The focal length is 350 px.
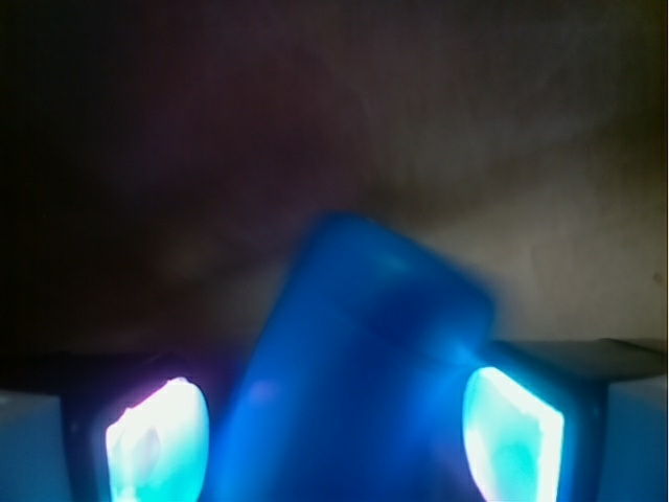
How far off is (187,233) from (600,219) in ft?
0.36

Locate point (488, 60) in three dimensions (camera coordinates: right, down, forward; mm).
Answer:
(42, -49, 82)

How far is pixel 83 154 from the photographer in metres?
0.09

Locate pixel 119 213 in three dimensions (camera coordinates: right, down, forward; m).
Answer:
(-0.055, -0.012, 0.094)

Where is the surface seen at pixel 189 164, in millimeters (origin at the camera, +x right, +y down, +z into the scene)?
(-34, -25, 92)

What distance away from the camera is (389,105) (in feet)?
0.28

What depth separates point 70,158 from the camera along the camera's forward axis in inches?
3.70

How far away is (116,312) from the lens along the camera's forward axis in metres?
0.09

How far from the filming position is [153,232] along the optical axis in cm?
9.4

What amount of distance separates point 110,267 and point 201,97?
0.173ft

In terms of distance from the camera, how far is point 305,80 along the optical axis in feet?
0.28

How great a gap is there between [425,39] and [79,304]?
0.12 m

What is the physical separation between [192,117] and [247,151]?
0.02 meters

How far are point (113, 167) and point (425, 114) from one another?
0.280 feet

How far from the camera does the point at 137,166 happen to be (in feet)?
0.30

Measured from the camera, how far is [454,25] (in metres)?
0.08

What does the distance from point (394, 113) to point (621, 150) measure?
0.196 feet

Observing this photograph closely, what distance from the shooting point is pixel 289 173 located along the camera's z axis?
90mm
